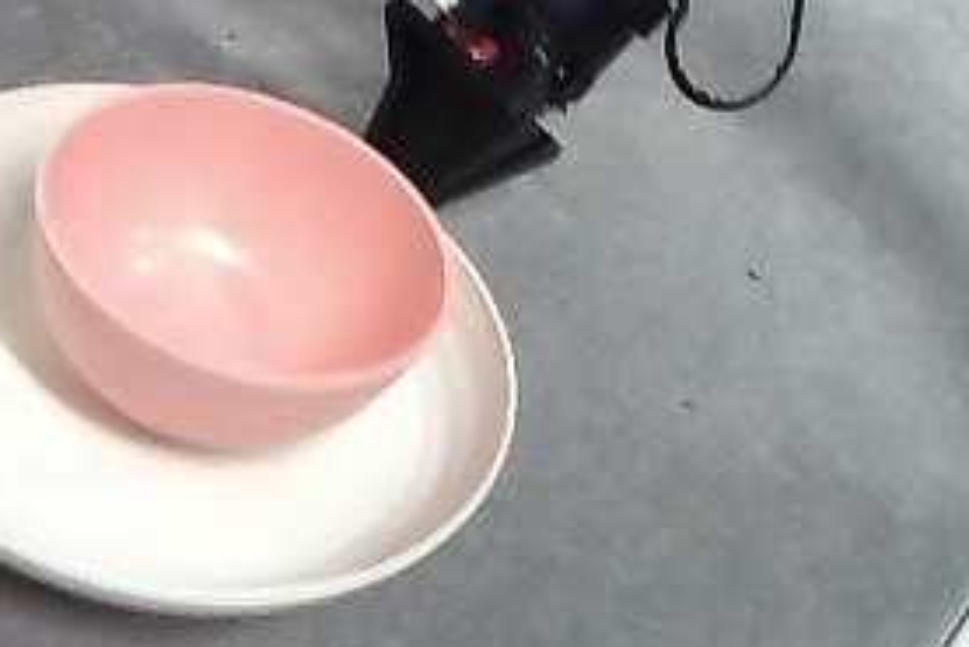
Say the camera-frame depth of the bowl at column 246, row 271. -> about 50.3 cm
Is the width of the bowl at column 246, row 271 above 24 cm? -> no
